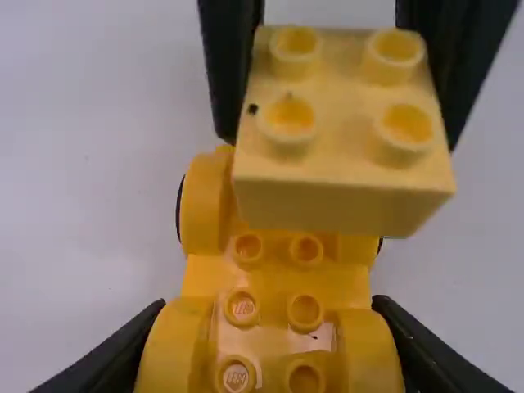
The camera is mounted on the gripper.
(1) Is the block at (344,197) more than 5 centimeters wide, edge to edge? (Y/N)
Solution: N
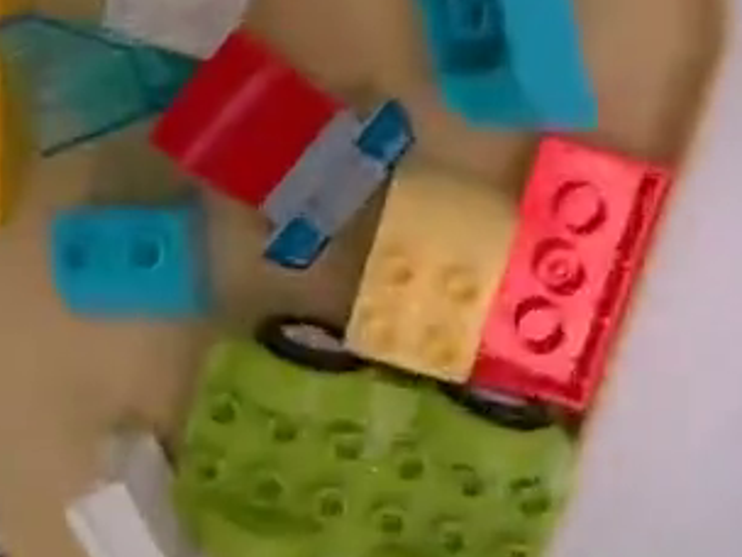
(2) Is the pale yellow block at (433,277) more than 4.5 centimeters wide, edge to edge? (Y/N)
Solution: N
